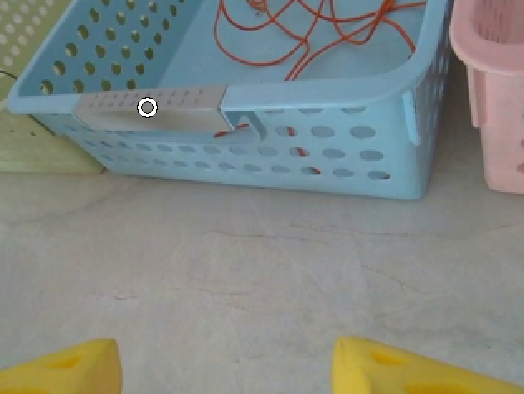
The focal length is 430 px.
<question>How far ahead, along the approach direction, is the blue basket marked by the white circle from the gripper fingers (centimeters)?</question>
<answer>9.6</answer>
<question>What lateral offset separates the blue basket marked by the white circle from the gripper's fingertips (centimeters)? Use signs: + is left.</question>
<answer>2.9</answer>
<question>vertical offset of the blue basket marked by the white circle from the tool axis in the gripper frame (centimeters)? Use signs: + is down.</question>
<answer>-3.0</answer>
